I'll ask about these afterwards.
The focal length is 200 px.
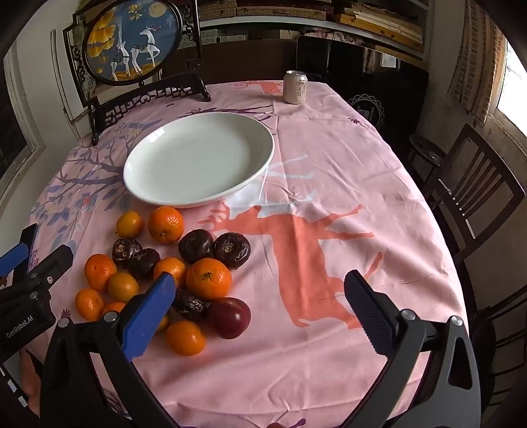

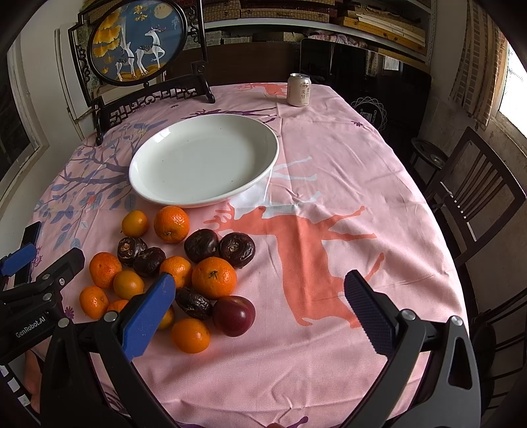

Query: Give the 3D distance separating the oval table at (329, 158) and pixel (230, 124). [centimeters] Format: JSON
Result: {"estimate_cm": 20.9}
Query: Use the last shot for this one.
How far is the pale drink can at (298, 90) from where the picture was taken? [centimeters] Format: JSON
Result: {"estimate_cm": 45.8}
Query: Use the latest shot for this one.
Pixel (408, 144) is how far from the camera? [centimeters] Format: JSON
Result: {"estimate_cm": 117.8}
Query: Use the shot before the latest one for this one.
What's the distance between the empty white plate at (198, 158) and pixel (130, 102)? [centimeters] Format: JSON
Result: {"estimate_cm": 41.5}
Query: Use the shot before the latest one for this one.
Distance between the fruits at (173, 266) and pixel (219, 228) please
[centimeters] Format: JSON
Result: {"estimate_cm": 8.0}
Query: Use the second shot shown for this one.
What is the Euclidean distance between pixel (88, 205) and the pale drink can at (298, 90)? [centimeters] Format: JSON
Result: {"estimate_cm": 56.1}
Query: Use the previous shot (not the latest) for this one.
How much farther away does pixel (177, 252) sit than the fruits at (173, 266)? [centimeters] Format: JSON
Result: {"estimate_cm": 4.1}
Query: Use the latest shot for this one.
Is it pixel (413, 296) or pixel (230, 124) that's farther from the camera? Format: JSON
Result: {"estimate": "pixel (230, 124)"}
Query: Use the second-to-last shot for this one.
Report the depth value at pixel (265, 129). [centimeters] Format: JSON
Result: {"estimate_cm": 33.5}
